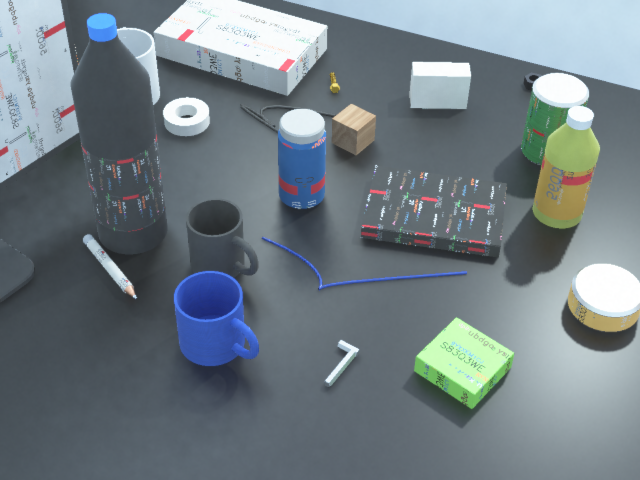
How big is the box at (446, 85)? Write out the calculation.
Real size ≈ 8.5 cm
Endpoints: (410, 84), (469, 86)
Size in pixels = √((469 − 410)² + (86 − 84)²) = 59 px
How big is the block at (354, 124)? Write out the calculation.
Real size ≈ 5.9 cm
Endpoints: (343, 148), (362, 110)
Size in pixels = √((362 − 343)² + (148 − 110)²) = 42 px
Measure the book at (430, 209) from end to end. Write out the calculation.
Real size ≈ 17.5 cm
Endpoints: (367, 201), (502, 220)
Size in pixels = √((502 − 367)² + (220 − 201)²) = 136 px
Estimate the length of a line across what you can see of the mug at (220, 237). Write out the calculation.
Real size ≈ 6.5 cm
Endpoints: (188, 241), (242, 235)
Size in pixels = √((242 − 188)² + (241 − 235)²) = 54 px
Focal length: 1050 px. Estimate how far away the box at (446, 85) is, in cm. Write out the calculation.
Depth = focal length × real size / size in pixels = 1050 × 8.5 / 59 = 151.3 cm
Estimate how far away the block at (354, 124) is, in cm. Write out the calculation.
Depth = focal length × real size / size in pixels = 1050 × 5.9 / 42 = 147.5 cm
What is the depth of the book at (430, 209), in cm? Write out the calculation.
Depth = focal length × real size / size in pixels = 1050 × 17.5 / 136 = 135.1 cm
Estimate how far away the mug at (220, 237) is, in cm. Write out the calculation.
Depth = focal length × real size / size in pixels = 1050 × 6.5 / 54 = 126.4 cm
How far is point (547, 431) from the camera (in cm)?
112.8
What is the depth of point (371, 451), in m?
1.106
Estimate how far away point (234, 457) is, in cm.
109.8
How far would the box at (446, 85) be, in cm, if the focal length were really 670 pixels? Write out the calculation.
Depth = focal length × real size / size in pixels = 670 × 8.5 / 59 = 96.5 cm
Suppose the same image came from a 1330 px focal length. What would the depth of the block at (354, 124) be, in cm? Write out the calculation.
Depth = focal length × real size / size in pixels = 1330 × 5.9 / 42 = 186.8 cm
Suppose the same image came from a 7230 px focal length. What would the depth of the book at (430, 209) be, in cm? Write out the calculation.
Depth = focal length × real size / size in pixels = 7230 × 17.5 / 136 = 930.3 cm
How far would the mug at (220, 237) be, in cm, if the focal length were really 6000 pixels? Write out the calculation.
Depth = focal length × real size / size in pixels = 6000 × 6.5 / 54 = 722.2 cm
